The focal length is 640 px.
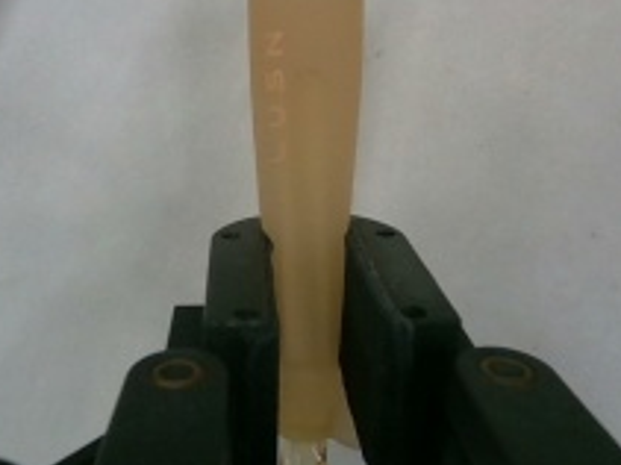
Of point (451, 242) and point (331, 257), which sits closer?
point (331, 257)

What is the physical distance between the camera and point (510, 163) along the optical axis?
0.429ft

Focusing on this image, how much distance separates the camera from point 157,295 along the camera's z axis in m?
0.120

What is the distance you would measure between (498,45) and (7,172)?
10.1 cm

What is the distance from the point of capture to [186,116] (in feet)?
0.404

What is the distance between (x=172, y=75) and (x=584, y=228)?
0.087 m

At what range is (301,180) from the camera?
8.2 centimetres

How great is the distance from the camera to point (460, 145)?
0.426ft

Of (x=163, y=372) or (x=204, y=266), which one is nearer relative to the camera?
(x=163, y=372)

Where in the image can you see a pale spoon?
(307,125)

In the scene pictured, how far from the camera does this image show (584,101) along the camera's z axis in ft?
0.439

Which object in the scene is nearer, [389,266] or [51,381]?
[389,266]

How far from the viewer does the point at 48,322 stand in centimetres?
11.7

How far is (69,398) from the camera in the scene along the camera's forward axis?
0.380ft

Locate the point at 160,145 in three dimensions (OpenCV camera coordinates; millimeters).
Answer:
(-29, -17, 122)

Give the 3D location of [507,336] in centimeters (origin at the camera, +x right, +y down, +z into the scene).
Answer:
(3.8, 2.0, 12.8)
